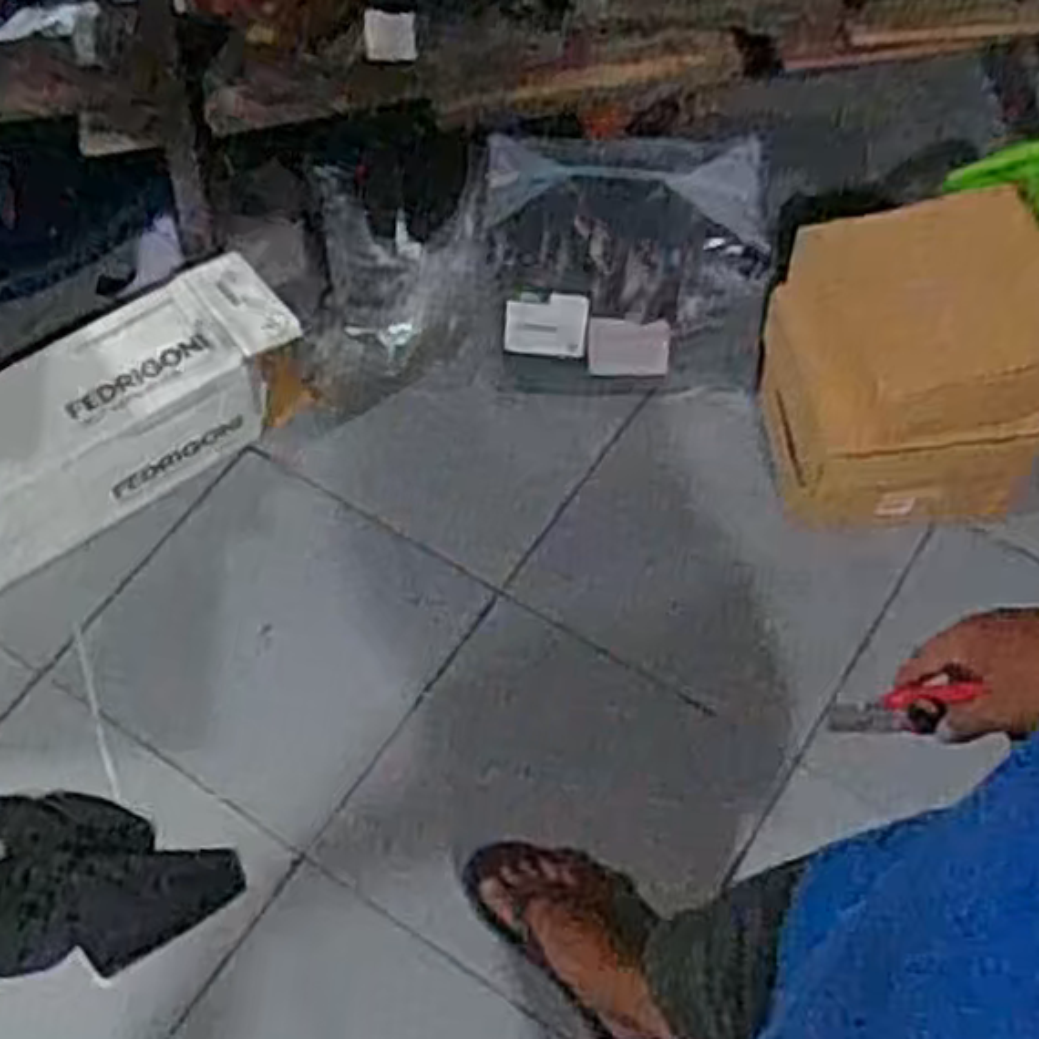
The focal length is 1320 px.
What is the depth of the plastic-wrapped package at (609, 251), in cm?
172.3
